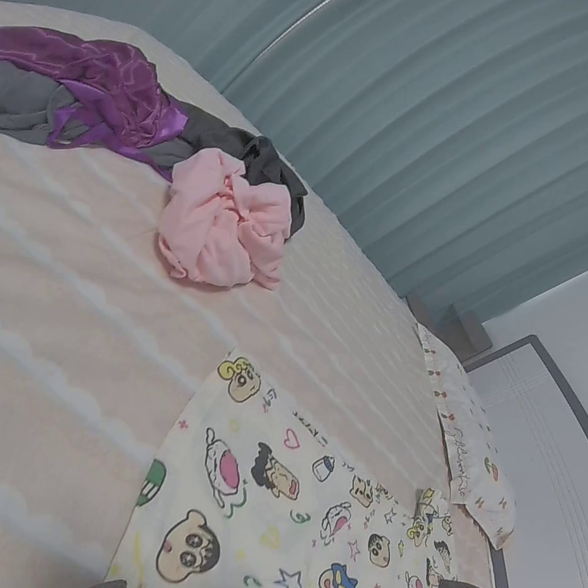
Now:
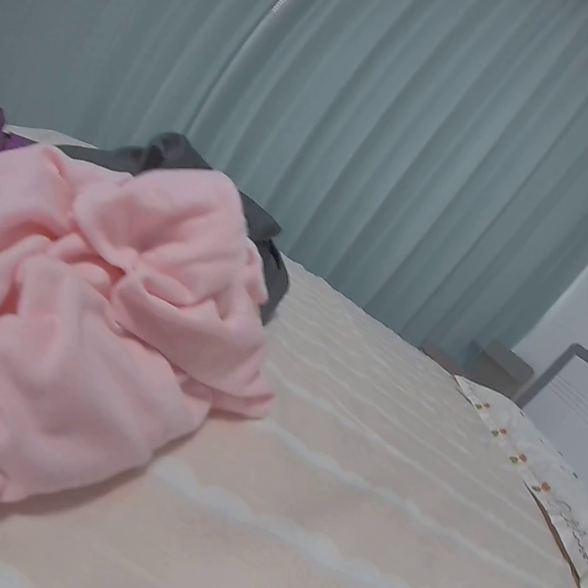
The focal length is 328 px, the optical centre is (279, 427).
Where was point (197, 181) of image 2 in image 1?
[277, 191]
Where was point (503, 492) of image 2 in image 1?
[410, 399]
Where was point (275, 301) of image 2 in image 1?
[292, 234]
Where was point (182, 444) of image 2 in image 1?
[242, 286]
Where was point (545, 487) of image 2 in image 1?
[451, 417]
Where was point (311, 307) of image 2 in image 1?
[316, 238]
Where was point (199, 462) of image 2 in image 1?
[246, 295]
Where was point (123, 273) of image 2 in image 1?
[244, 219]
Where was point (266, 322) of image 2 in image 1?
[284, 244]
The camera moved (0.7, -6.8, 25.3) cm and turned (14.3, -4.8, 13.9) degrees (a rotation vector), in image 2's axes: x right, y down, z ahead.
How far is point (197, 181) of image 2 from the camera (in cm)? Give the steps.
Match in image 1: (277, 191)
Lens distortion: too large to triangulate
Estimated depth ≈ 11.0 cm
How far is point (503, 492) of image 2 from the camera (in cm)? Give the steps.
Match in image 1: (410, 399)
Lens distortion: too large to triangulate
Estimated depth ≈ 46.1 cm
